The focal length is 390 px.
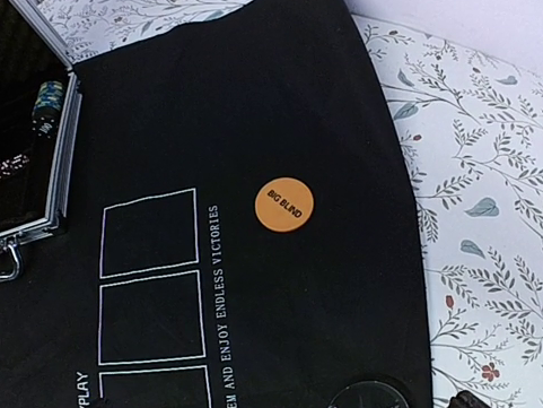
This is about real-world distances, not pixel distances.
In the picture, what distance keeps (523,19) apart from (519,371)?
330mm

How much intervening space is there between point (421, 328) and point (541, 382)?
0.363 ft

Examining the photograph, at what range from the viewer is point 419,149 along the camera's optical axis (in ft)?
1.06

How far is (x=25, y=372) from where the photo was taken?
0.933ft

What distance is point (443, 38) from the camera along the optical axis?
1.260 feet

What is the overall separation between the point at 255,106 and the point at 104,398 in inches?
11.72

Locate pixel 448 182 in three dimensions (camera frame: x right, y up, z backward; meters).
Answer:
(0.151, 0.020, -0.305)

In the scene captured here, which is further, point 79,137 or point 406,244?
point 79,137

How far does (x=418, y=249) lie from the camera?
28.0 centimetres

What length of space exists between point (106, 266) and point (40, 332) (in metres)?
0.10

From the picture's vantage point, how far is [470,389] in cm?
22.9

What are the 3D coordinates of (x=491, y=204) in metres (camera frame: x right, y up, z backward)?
(0.186, 0.002, -0.290)

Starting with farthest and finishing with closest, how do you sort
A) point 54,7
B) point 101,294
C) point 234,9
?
point 54,7
point 234,9
point 101,294

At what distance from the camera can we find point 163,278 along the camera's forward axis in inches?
12.05

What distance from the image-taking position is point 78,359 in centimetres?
28.3

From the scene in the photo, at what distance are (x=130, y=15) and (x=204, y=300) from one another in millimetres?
447

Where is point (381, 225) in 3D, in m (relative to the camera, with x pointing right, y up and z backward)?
(0.086, -0.016, -0.293)

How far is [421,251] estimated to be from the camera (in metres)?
0.28

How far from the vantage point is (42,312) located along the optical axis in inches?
12.16

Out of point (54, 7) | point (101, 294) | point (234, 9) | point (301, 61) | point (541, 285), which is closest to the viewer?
point (541, 285)

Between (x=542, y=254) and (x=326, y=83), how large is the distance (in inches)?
9.78

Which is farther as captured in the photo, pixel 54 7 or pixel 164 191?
pixel 54 7

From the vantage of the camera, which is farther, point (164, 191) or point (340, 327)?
point (164, 191)
